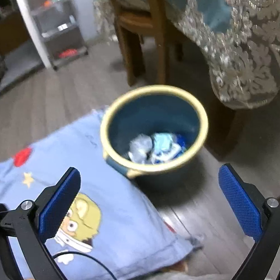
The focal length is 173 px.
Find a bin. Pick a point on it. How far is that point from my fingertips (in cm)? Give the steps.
Where the fingertips would meet: at (152, 167), depth ~ 12.9 cm
Bin: at (155, 88), depth ~ 49.0 cm
Ahead = object depth - fingertip depth = 49.0 - 12.9 = 36.1 cm
Right of the fingertips ~ 1.4 cm
Down from the fingertips ~ -12.4 cm
Distance = sqrt(ahead**2 + right**2 + down**2) = sqrt(36.1**2 + 1.4**2 + (-12.4)**2) = 38.2 cm
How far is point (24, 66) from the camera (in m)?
1.611
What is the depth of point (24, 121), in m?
0.915
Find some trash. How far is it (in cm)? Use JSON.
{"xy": [155, 146], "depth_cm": 55.3}
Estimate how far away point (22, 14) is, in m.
0.945
